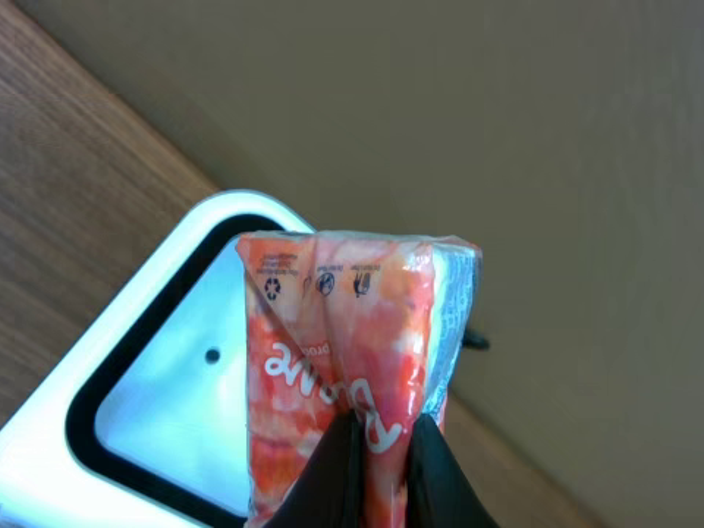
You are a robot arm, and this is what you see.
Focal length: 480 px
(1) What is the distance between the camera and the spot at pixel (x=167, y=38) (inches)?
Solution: 8.1 inches
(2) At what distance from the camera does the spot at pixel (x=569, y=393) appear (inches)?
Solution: 11.6 inches
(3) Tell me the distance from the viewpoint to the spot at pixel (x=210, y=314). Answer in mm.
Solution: 149 millimetres
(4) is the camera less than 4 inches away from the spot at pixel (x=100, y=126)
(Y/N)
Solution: N
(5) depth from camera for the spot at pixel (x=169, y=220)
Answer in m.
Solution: 0.237 metres
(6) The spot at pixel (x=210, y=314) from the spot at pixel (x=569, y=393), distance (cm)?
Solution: 24.3 centimetres
